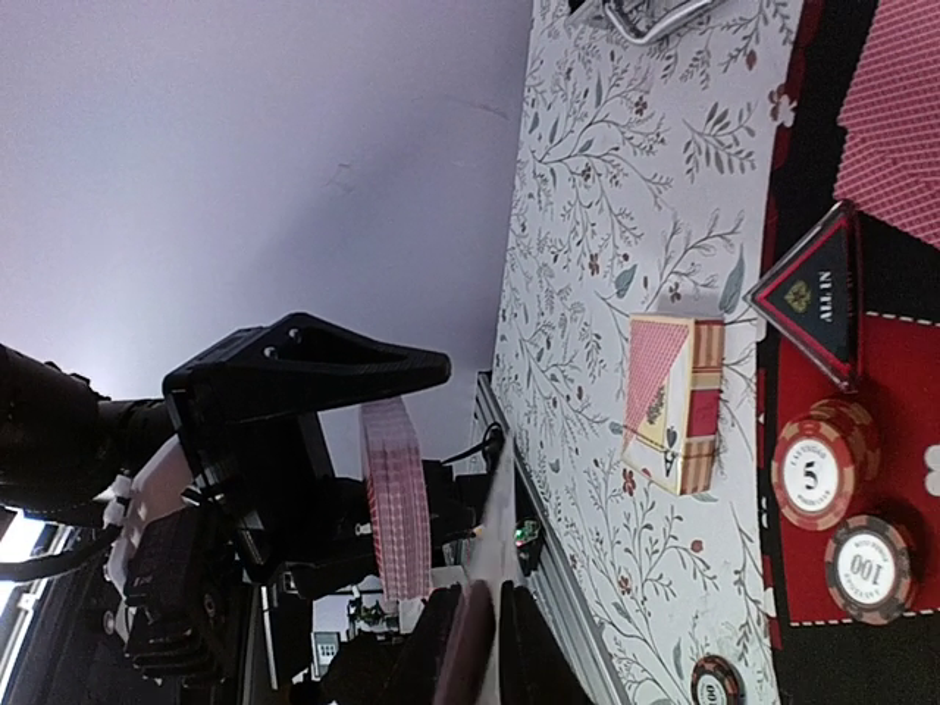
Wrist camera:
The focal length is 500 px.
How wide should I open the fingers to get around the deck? Best guess: 17 mm.
